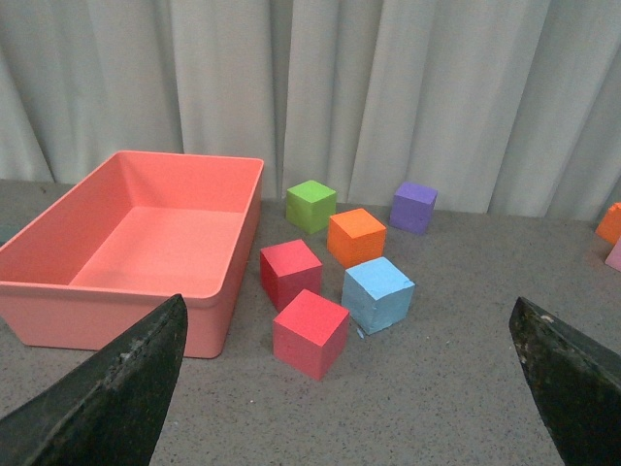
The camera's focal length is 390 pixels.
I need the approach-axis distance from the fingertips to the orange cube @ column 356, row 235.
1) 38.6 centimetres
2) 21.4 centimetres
1)
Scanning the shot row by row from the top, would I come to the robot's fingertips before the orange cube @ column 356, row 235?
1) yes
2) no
2)
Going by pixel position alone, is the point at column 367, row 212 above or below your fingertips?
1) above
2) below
1)
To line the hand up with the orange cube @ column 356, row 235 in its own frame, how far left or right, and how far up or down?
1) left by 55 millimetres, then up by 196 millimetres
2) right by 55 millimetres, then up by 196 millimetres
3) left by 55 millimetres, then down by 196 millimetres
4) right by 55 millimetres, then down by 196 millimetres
4)
